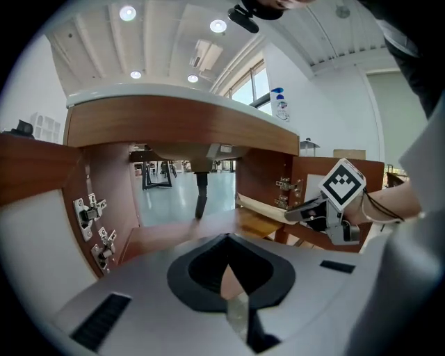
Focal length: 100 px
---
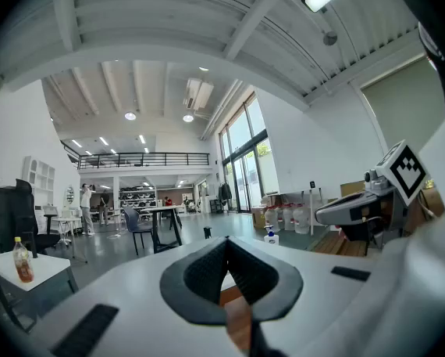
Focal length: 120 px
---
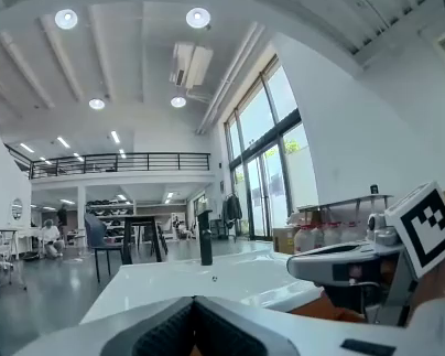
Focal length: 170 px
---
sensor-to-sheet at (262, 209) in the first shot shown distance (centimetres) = 29.5
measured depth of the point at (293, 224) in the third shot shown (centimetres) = 257.3
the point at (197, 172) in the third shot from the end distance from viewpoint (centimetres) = 33.5
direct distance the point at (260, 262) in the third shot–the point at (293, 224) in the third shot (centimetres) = 232.7
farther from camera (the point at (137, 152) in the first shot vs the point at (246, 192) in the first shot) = point at (246, 192) in the first shot
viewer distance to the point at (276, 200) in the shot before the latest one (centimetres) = 260.3
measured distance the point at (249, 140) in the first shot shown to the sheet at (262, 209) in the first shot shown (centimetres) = 19.9
